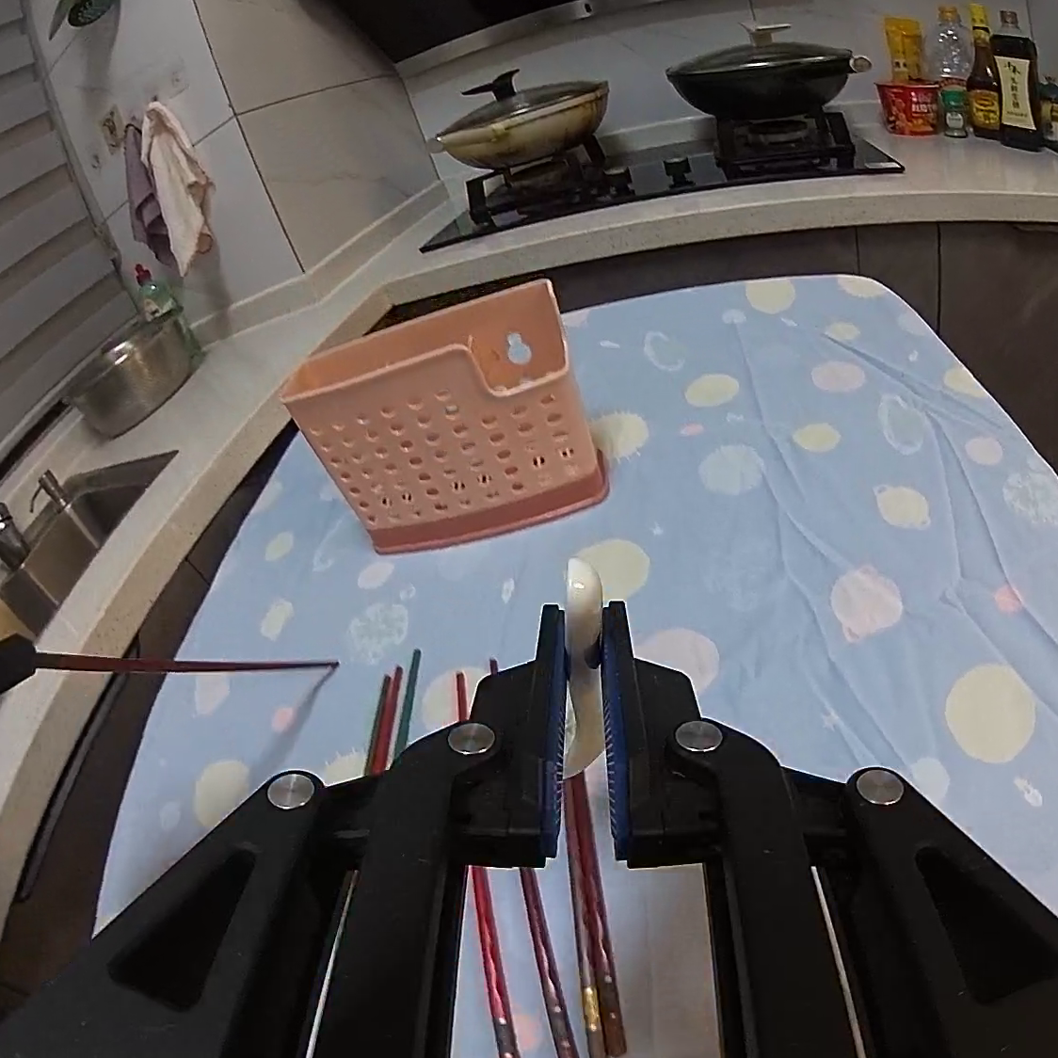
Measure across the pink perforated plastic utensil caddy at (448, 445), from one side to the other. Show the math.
Actual size: about 15.7 cm
Edges: (409, 321), (478, 537)
Size in pixels = sqrt((478 - 409)^2 + (537 - 321)^2) = 227 px
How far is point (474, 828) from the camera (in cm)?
6.1
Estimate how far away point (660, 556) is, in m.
0.35
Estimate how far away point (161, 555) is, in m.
0.44
